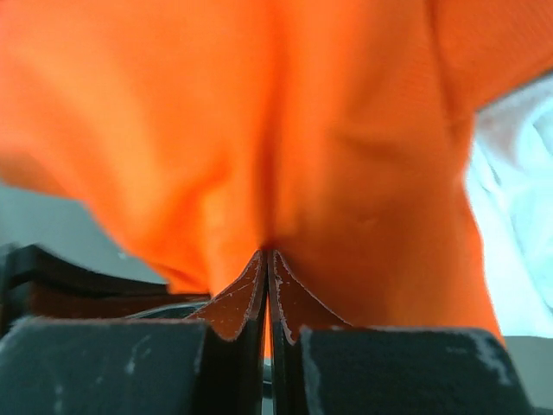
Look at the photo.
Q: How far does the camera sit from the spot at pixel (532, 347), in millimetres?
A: 205 mm
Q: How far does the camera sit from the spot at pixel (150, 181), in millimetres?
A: 167 mm
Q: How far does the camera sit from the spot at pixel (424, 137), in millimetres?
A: 127 mm
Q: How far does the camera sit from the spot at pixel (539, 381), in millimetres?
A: 210 mm
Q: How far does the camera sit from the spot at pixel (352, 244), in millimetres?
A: 145 mm
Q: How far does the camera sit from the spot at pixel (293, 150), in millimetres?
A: 136 mm
